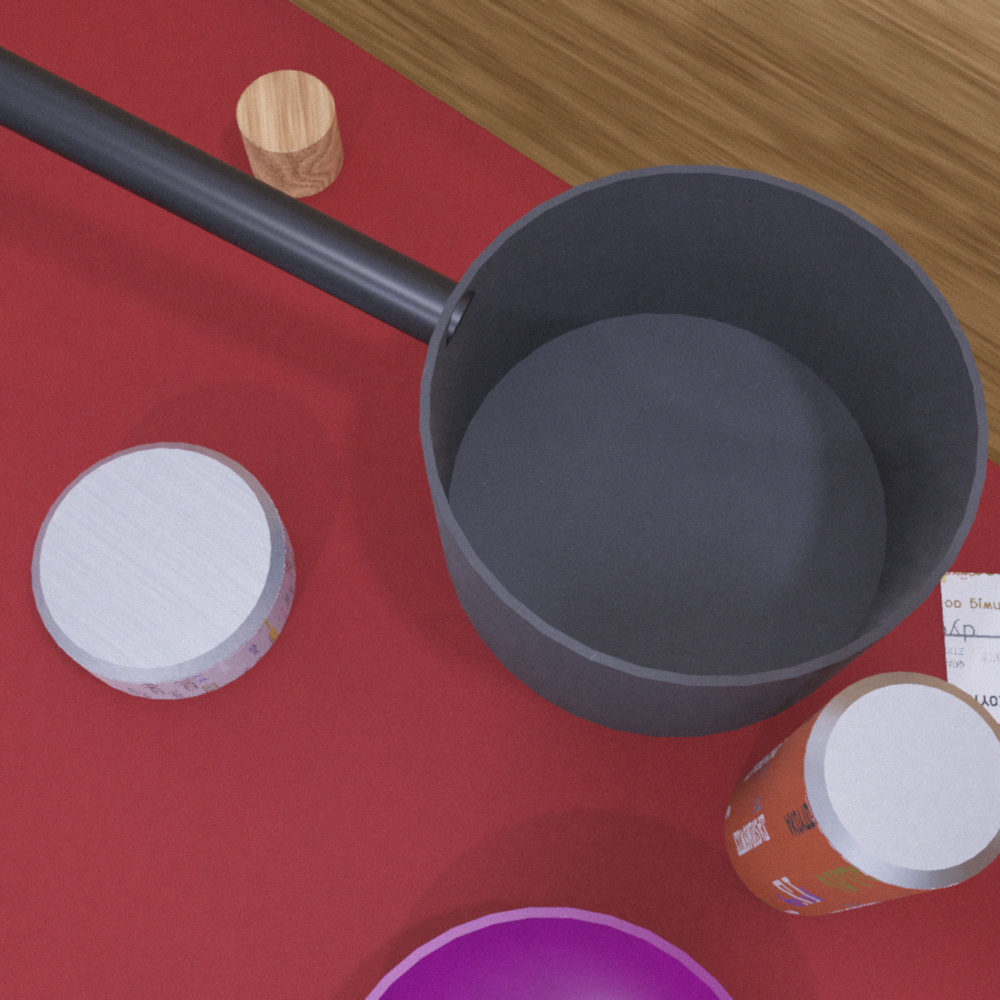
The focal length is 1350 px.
Determine the physical width of the cylinder at pixel (291, 132). Round it. Answer in a sentence.
=> Side to side, the width of the cylinder at pixel (291, 132) is about 4 centimeters.
Does the pot at pixel (638, 415) or the can at pixel (871, 799) sit farther from the camera? Answer in a sentence.
=> Between the can at pixel (871, 799) and the pot at pixel (638, 415), the one that lies farther from the camera is the pot.
depth of the cylinder at pixel (291, 132)
Round it. Answer in a sentence.
=> The cylinder at pixel (291, 132) lies at roughly 51 centimeters from the camera.
